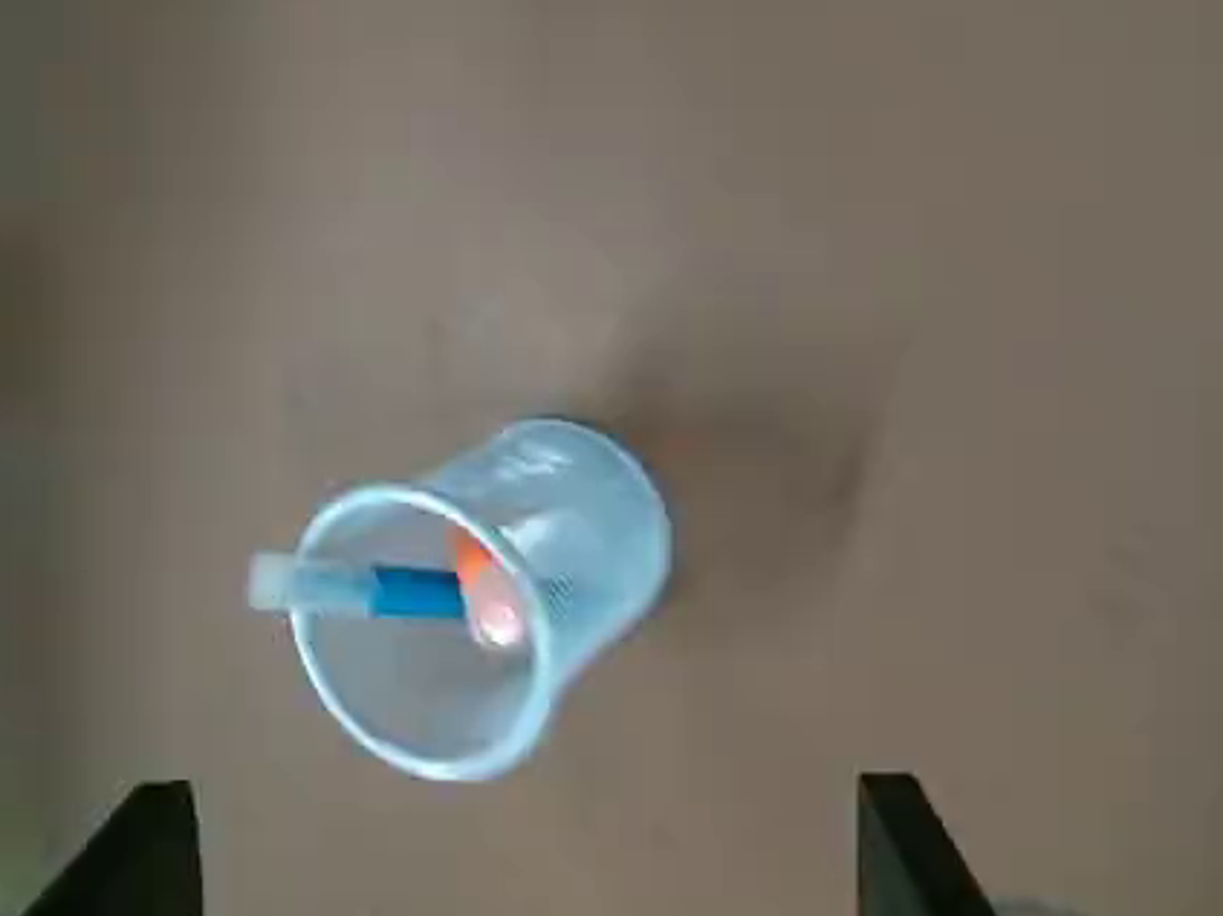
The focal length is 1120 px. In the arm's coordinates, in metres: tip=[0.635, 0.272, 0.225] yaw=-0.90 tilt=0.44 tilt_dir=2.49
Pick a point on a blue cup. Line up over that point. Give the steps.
Blue cup: pixel (559, 504)
Where the gripper would land: (863, 428)
Error right in the picture ~ -0.079 m
Error up in the picture ~ -0.019 m
Picture right, in the arm's axes = (cos(yaw), sin(yaw)) = (cos(-0.90), sin(-0.90)) = (0.622, -0.783)
Picture up, in the arm's axes = (-sin(yaw), cos(yaw)) = (0.783, 0.622)
Move = error right * picture right + error up * picture up = -0.079 * (0.622, -0.783) + (-0.019) * (0.783, 0.622) = (-0.064, 0.050) m
Target = tip + move = (0.635, 0.272) + (-0.064, 0.050) = (0.571, 0.322) m
Length of the move = sqrt((-0.064)**2 + 0.050**2) = 0.081 m
Lined up to begin with (within 0.02 m)? 0.081 >= 0.02, so no
